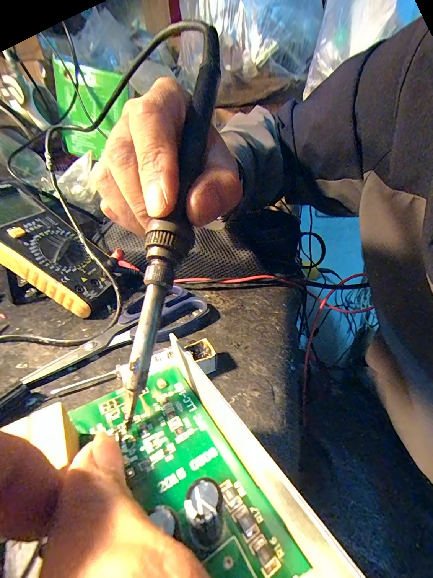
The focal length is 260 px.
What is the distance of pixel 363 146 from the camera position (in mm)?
240

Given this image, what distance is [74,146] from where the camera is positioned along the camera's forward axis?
19.10 inches

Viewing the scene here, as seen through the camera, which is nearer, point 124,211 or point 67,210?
point 124,211

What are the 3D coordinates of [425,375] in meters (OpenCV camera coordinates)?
(0.185, 0.077, 0.234)

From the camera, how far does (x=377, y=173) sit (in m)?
0.227

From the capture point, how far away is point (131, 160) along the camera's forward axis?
4.74 inches

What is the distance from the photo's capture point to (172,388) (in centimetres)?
12.2

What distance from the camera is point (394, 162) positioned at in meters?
0.211

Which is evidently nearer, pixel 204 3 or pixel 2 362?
pixel 2 362

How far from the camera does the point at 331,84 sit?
0.917ft

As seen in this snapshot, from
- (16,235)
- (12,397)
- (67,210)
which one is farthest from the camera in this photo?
(67,210)

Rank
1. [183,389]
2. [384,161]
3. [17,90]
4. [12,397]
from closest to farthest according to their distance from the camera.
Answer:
[183,389], [12,397], [384,161], [17,90]

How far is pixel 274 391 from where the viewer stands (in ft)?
0.629

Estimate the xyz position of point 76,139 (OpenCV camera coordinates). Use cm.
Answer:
(-24.8, -26.5, 46.8)

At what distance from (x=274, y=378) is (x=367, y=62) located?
0.284 metres

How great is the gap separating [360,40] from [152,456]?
1.607ft

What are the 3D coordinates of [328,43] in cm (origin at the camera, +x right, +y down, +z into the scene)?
(15.0, -33.0, 35.4)

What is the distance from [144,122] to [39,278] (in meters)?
0.212

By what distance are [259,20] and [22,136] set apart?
1.349ft

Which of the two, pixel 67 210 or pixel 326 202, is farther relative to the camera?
pixel 326 202

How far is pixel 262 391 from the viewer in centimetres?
18.9

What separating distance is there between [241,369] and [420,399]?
0.175 metres

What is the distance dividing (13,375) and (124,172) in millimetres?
200
